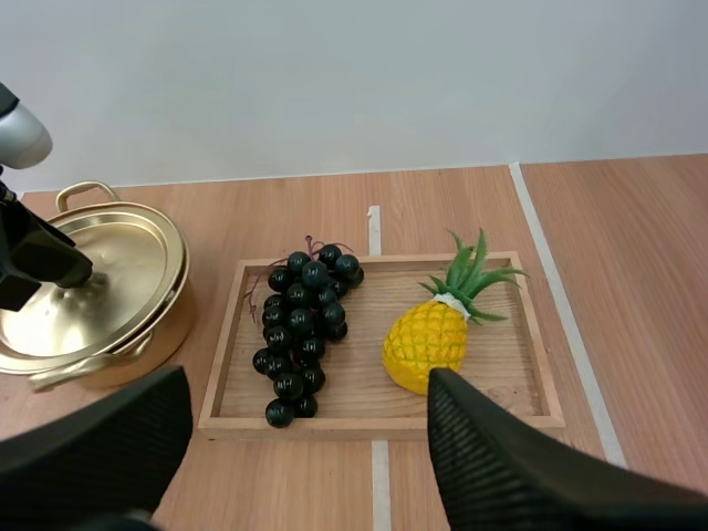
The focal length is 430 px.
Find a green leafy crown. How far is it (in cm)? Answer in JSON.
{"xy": [466, 281], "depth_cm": 33.0}
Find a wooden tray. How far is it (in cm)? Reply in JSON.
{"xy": [362, 404], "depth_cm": 32.8}
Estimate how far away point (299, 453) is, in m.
0.318
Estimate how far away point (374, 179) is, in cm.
50.0
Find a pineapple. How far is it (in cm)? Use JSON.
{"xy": [426, 340], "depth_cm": 29.3}
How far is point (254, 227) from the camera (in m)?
0.468
